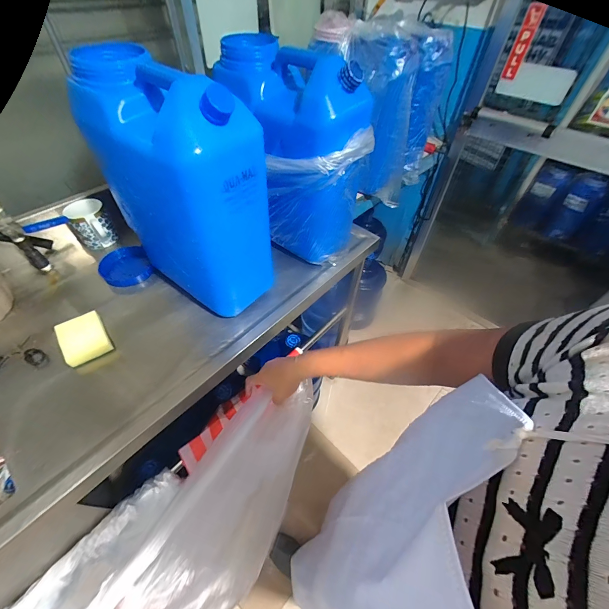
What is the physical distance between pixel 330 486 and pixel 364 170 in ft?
4.086

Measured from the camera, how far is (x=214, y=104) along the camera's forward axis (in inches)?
14.56

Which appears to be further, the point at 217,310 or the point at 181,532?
the point at 217,310

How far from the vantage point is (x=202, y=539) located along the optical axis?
14.44 inches

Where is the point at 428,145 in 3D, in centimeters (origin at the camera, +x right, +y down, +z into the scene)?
(55.0, -70.4, 130.8)

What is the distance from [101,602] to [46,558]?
50.8 cm

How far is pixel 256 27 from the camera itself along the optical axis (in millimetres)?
888

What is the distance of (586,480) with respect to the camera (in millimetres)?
166

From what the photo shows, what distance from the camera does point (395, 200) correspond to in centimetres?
117.2

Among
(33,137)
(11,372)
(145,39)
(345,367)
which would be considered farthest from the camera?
(145,39)

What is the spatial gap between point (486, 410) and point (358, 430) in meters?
1.228

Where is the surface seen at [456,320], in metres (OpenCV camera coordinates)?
(1.038, 0.112, 2.012)

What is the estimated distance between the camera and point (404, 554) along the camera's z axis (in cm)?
19.7

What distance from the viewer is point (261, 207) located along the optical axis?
542 millimetres

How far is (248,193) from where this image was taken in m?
0.475

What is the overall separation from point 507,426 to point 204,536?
1.222ft

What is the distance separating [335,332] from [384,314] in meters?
0.715

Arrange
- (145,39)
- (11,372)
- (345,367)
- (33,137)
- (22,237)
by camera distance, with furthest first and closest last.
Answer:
(145,39)
(33,137)
(22,237)
(11,372)
(345,367)

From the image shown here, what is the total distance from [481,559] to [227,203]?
0.476m

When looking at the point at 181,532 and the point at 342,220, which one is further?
the point at 342,220

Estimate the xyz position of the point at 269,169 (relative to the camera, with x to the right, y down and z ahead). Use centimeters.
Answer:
(-7.1, -27.4, 60.1)

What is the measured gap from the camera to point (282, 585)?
3.470 feet

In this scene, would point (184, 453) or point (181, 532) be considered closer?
point (181, 532)
